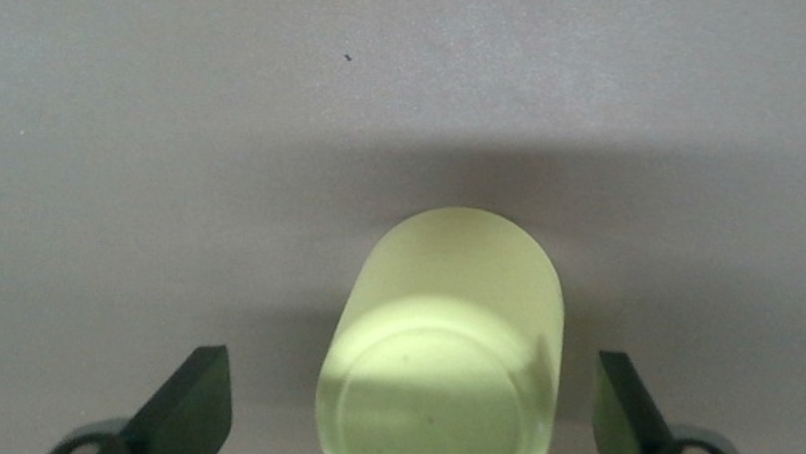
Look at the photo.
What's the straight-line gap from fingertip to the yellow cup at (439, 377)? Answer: ~0.026 m
